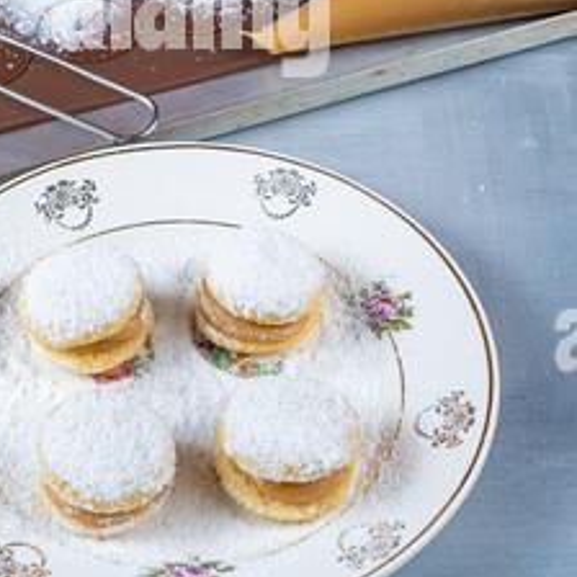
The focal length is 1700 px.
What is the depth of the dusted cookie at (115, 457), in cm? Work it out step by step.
Edge pixels: (106, 385), (106, 532)
Actual size: about 8.3 cm
Apparent size = 532 - 385 = 147 px
Depth = focal length * actual size / apparent size = 1700 * 8.3 / 147 = 96.0 cm
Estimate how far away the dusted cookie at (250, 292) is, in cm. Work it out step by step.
Edge pixels: (192, 294), (324, 294)
Actual size: about 8.1 cm
Apparent size = 324 - 192 = 132 px
Depth = focal length * actual size / apparent size = 1700 * 8.1 / 132 = 104.3 cm
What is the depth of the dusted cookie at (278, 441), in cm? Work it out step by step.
Edge pixels: (213, 449), (361, 449)
Actual size: about 8.3 cm
Apparent size = 361 - 213 = 148 px
Depth = focal length * actual size / apparent size = 1700 * 8.3 / 148 = 95.3 cm
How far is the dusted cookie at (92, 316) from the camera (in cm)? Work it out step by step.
Edge pixels: (91, 242), (91, 377)
Actual size: about 8.2 cm
Apparent size = 377 - 242 = 135 px
Depth = focal length * actual size / apparent size = 1700 * 8.2 / 135 = 103.3 cm
